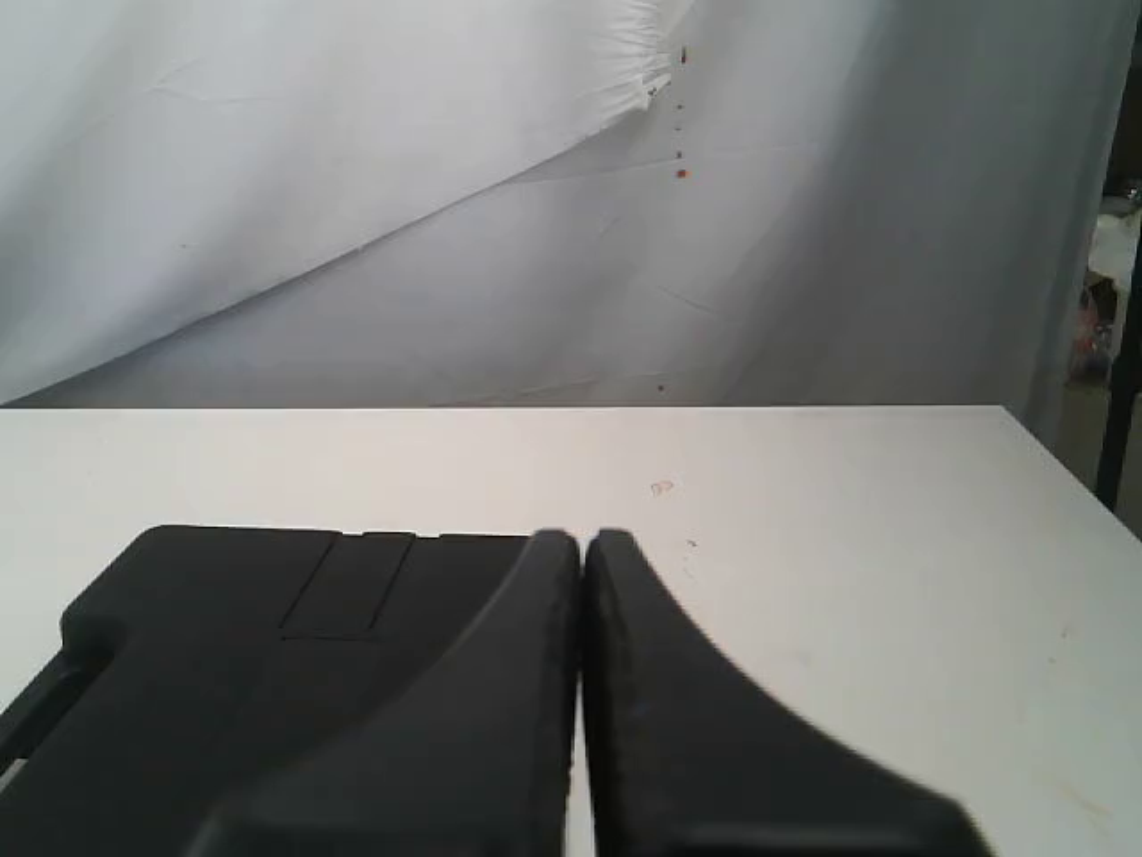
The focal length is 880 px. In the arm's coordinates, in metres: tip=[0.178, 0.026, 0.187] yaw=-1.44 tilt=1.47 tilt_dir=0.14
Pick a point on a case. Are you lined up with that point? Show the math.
Case: at (270, 645)
Where the gripper would land, going straight down: below the picture
Offset right in the picture ≈ -0.123 m
Offset up in the picture ≈ 0.185 m
Picture right, in the arm's axes = (cos(yaw), sin(yaw)) = (cos(-1.44), sin(-1.44)) = (0.130, -0.991)
Picture up, in the arm's axes = (-sin(yaw), cos(yaw)) = (0.991, 0.130)
Move = offset right × picture right + offset up × picture up = -0.123 × (0.130, -0.991) + 0.185 × (0.991, 0.130) = (0.167, 0.146) m
Goal = tip + move = (0.178, 0.026) + (0.167, 0.146) = (0.345, 0.172) m
Distance to move = √(0.167² + 0.146²) = 0.222 m
Lined up (within 0.02 m)? 0.222 ≥ 0.02, so no
